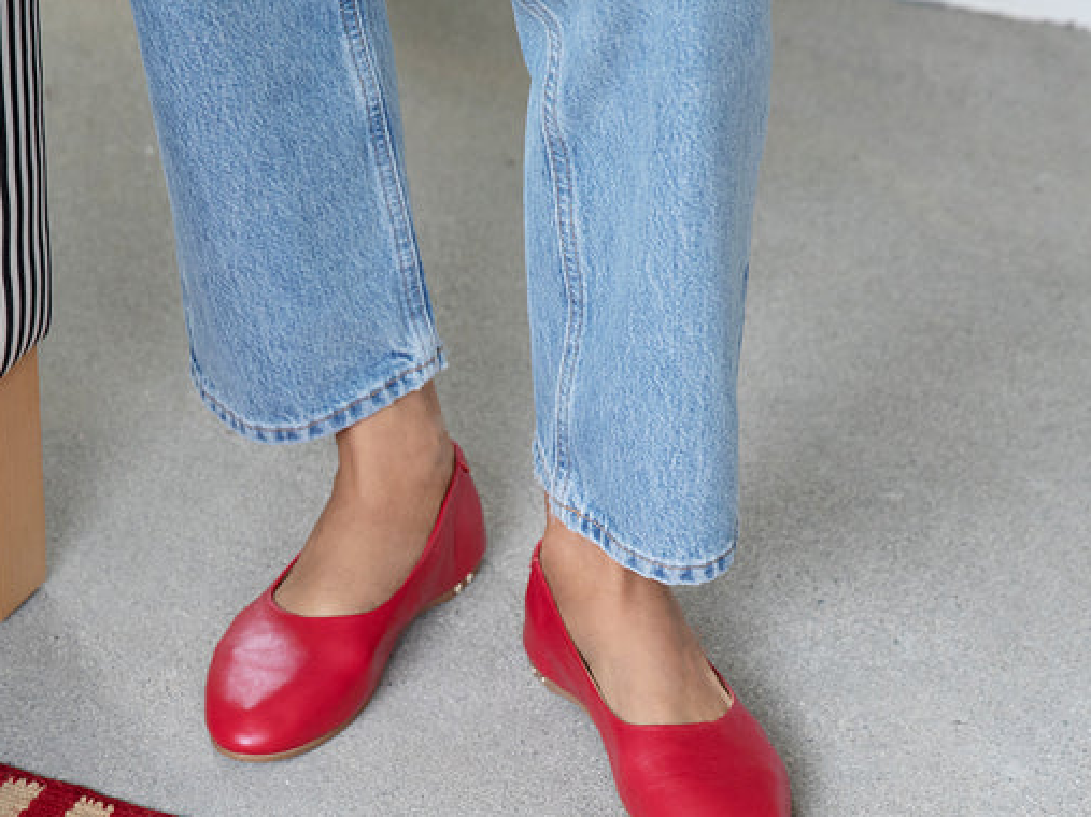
| spatial distance the shoe sole at (x=351, y=719) to the denim hem at (x=328, y=418) | 19 cm |
